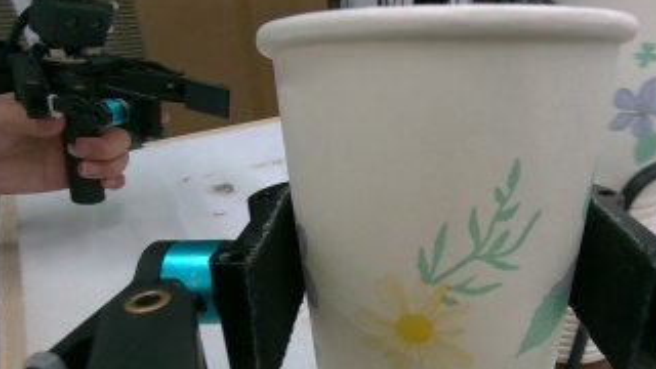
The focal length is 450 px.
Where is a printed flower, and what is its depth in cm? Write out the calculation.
Position in the image: (413, 333)
Edge pixels: (362, 327), (452, 323)
Span in pixels = √((452 - 362)² + (327 - 323)²) = 90 px
Real span ≈ 1.6 cm
Depth = focal length × real span / span in pixels = 450 × 1.6 / 90 = 8.0 cm
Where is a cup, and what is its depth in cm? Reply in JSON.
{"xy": [441, 99], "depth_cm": 6.2}
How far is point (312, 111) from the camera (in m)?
0.070
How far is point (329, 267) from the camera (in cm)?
8.0
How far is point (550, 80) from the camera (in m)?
0.064
